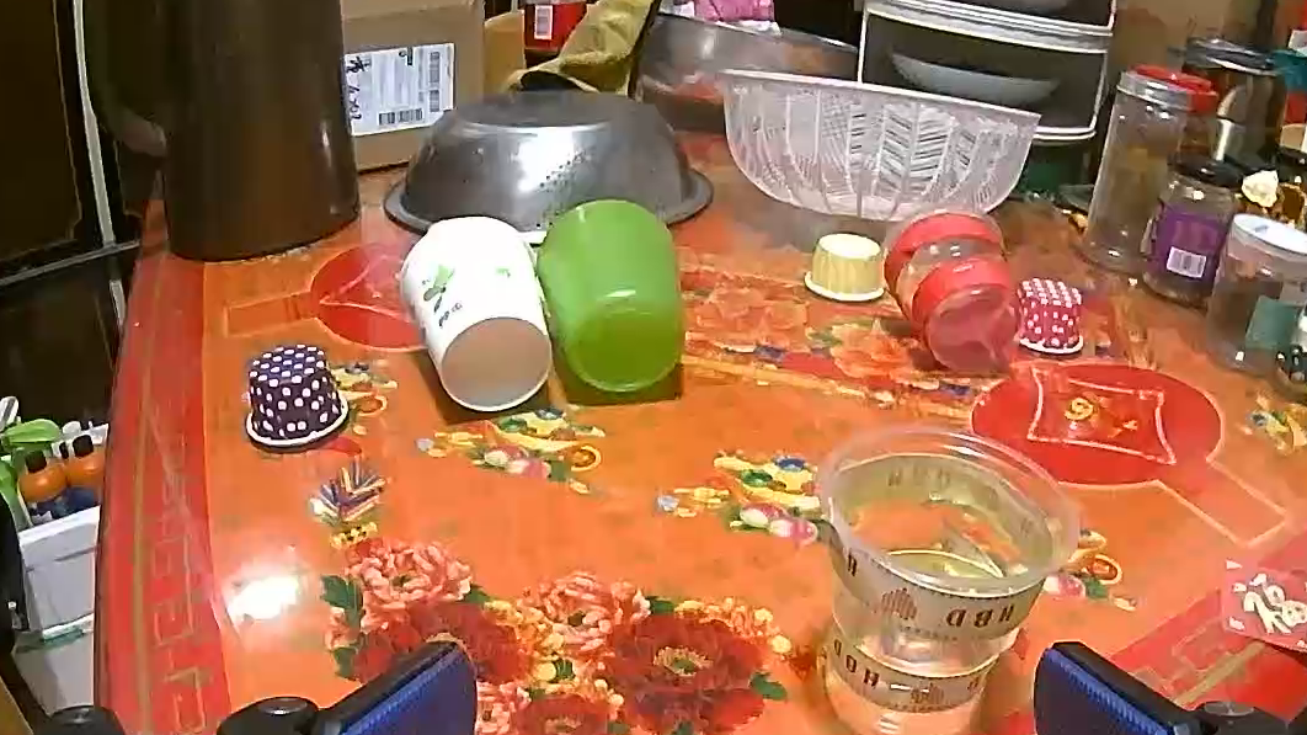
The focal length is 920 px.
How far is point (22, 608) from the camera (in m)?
0.851
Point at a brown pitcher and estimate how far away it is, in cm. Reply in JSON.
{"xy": [209, 5], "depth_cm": 48.0}
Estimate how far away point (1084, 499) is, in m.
0.396
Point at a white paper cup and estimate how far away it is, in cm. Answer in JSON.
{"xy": [469, 288], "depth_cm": 39.4}
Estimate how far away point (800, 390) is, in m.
0.456
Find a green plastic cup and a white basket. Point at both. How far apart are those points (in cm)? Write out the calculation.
Green plastic cup: pixel (606, 266), depth ≈ 41.8 cm
White basket: pixel (859, 149), depth ≈ 57.0 cm
Offset across the image ≈ 17.4 cm
Depth offset = 57.0 − 41.8 = 15.2 cm
Total distance = √(offset across the image² + depth offset²) = √(17.4² + 15.2²) = 23.1 cm
